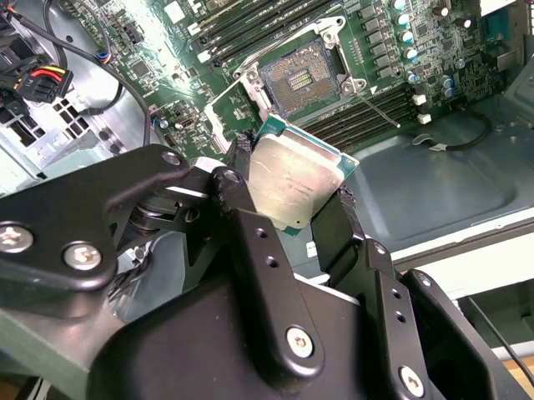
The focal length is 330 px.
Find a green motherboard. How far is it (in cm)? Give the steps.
Location: (340, 67)
Opposite edges: (128, 79), (502, 79)
Size in pixels = 502 - 128 = 374 px
Real size: about 33.2 cm
Depth = focal length * real size / size in pixels = 330 * 33.2 / 374 = 29.3 cm
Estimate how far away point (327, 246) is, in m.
0.142
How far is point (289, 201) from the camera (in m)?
0.156
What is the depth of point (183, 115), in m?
0.314
